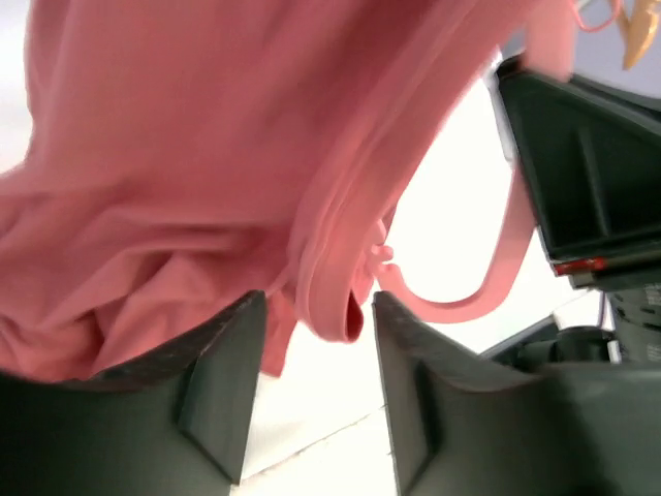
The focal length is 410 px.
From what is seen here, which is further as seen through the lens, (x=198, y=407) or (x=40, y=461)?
(x=198, y=407)

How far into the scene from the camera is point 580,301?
0.70 metres

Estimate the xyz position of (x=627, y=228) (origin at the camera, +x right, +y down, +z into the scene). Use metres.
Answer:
(0.121, -0.010, 0.165)

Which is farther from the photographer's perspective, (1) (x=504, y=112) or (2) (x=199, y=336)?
(1) (x=504, y=112)

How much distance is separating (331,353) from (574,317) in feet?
1.51

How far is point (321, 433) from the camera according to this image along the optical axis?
448 mm

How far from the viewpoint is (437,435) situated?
0.217ft

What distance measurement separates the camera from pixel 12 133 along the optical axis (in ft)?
1.27

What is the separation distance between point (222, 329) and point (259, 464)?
369 millimetres

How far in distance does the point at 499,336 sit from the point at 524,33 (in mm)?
535

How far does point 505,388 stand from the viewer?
0.137 ft

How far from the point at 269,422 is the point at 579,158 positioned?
38.2cm

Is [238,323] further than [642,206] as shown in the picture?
No

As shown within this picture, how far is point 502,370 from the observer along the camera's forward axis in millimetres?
74

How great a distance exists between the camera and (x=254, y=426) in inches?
16.47

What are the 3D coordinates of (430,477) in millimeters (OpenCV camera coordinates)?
(18, 42, 76)

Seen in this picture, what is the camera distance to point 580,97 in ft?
0.47
